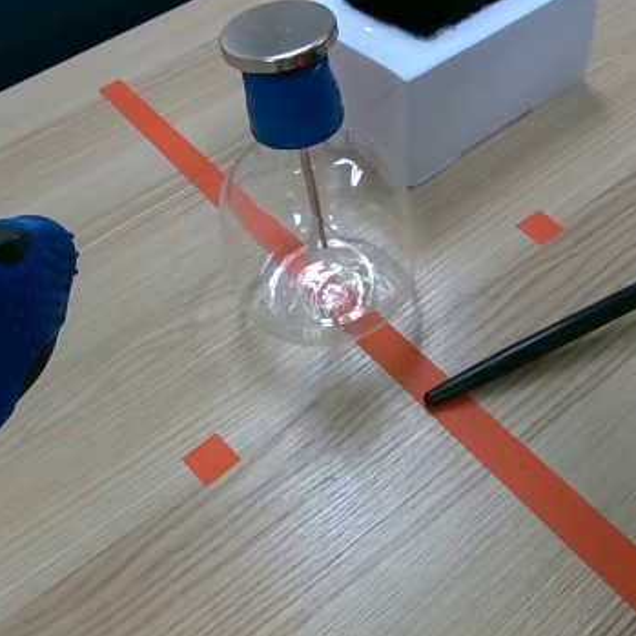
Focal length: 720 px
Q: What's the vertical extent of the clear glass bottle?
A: 0.155 m.
